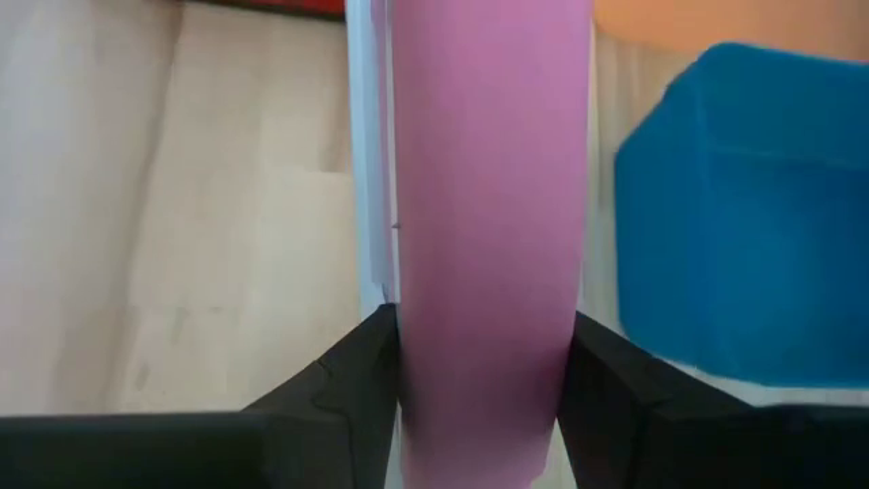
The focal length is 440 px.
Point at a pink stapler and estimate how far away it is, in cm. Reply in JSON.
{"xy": [490, 216], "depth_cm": 7.2}
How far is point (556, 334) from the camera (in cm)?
8.0
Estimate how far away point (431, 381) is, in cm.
8.1
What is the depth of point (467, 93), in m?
0.07
